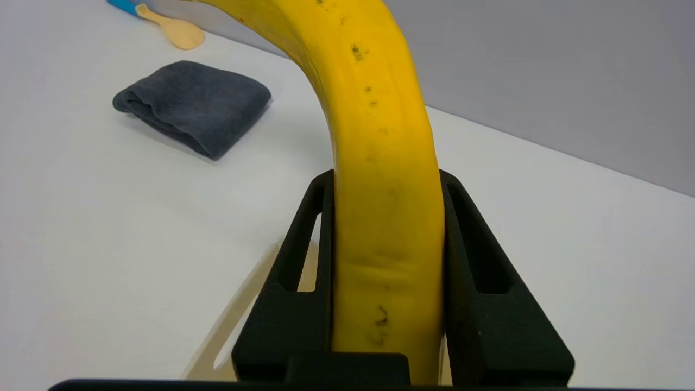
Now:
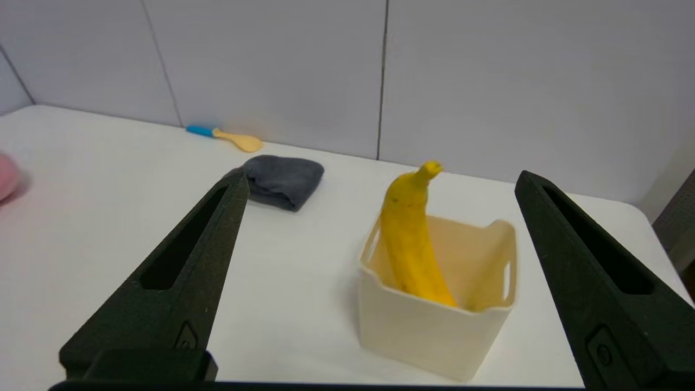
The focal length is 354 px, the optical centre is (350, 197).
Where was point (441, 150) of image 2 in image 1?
[449, 83]
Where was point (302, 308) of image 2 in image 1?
[177, 328]
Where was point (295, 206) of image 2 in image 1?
[211, 154]
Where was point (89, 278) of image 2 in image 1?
out of view
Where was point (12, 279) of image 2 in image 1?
out of view
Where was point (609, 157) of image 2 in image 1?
out of view
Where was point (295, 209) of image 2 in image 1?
[214, 157]
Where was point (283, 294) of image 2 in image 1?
[158, 301]
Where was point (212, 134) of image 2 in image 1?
[135, 13]
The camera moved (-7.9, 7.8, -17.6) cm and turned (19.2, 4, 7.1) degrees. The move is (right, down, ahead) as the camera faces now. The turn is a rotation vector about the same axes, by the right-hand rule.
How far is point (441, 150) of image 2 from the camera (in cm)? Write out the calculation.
Match in image 1: (449, 83)
Lens distortion: small
Without the rotation = (449, 83) rotated by (-19.2, -4, -7.1) degrees = (412, 197)
Shift in y = 197 - 150 = 47 px
Pixels from centre = 197 - 197 = 0 px
Depth = (focal length * move down - pixels from centre * move ahead) / shift = (354 * 7.8 - 0 * (-17.6)) / 47 = (2761.2 - 0) / 47 = 2761.2 / 47 = 58.7 cm
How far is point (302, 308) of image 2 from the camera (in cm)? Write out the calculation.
Match in image 1: (177, 328)
Lens distortion: small
Without the rotation = (177, 328) rotated by (-19.2, -4, -7.1) degrees = (131, 530)
Shift in y = 530 - 308 = 222 px
Pixels from centre = 530 - 197 = 333 px
Depth = (focal length * move down - pixels from centre * move ahead) / shift = (354 * 7.8 - 333 * (-17.6)) / 222 = (2761.2 - (-5860.8)) / 222 = 8622 / 222 = 38.8 cm
